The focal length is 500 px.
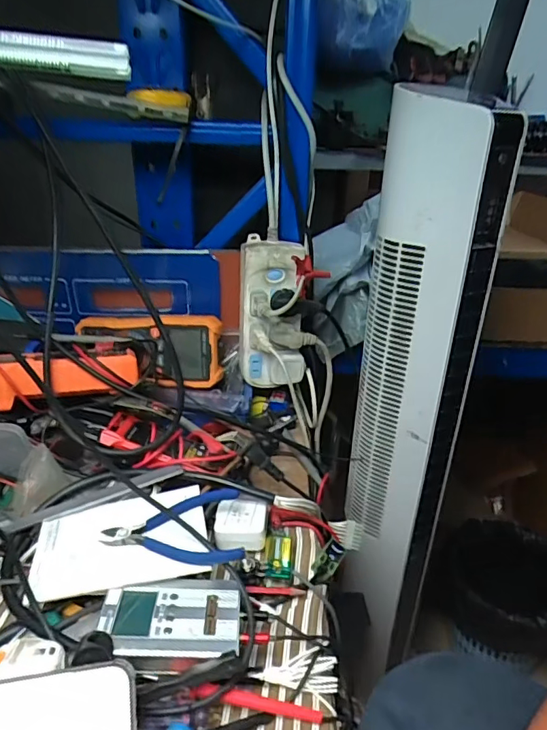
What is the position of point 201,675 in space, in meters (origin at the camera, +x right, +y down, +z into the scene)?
(-0.048, 0.206, 0.334)

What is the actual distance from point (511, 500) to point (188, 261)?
1.162m

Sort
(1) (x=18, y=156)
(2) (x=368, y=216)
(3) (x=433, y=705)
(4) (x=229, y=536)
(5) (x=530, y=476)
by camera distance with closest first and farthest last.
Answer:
(3) (x=433, y=705)
(4) (x=229, y=536)
(1) (x=18, y=156)
(2) (x=368, y=216)
(5) (x=530, y=476)

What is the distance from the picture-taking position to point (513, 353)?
791mm

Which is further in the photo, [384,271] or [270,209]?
[384,271]

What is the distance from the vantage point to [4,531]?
0.443 m

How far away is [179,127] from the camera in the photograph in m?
0.535

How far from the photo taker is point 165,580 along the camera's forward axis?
1.305ft

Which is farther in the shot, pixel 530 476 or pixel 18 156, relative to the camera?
pixel 530 476

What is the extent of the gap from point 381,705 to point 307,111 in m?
0.537

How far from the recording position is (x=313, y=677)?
370 mm

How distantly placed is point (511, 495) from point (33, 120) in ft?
4.451

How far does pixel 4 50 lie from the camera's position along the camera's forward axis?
332mm

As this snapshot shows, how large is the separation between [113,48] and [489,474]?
1.305m

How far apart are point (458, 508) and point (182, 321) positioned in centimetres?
111.0

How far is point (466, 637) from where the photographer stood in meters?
0.987

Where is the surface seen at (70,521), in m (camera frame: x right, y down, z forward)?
(-0.180, 0.138, 0.445)

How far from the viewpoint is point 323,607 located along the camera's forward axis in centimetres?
43.1

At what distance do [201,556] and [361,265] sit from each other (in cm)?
50.0

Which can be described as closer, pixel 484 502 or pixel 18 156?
pixel 18 156

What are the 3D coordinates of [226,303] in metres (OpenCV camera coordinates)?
(-0.060, -0.078, 0.633)

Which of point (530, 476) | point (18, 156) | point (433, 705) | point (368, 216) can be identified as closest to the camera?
point (433, 705)

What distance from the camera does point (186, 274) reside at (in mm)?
612
